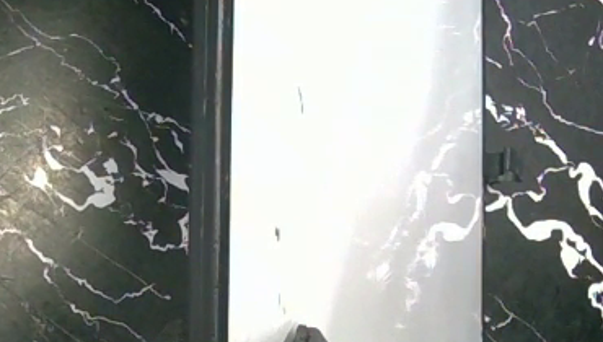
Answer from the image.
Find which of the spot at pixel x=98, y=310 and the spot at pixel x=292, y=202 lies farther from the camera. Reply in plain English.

That would be the spot at pixel x=98, y=310.

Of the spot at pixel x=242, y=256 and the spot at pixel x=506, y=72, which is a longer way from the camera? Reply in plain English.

The spot at pixel x=506, y=72, I'd say.

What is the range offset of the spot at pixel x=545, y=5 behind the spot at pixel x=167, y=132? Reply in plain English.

The spot at pixel x=545, y=5 is 94mm farther back.

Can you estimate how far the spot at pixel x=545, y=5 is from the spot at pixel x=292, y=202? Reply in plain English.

Around 355mm, point to point.

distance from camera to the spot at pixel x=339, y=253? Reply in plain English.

It's about 163mm away.

